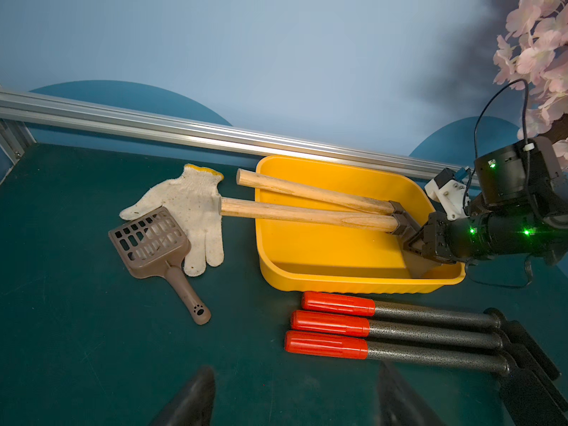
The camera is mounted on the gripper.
the surface at (x=12, y=322) depth from viewpoint:
268 mm.
the surface at (x=377, y=34) depth from viewpoint:
394 mm.
the surface at (x=438, y=344) depth from viewpoint:
342 mm.
the surface at (x=96, y=238) depth from viewpoint:
349 mm.
the surface at (x=314, y=317) depth from viewpoint:
316 mm.
the surface at (x=504, y=173) depth from viewpoint:
263 mm.
camera range to the surface at (x=219, y=180):
453 mm.
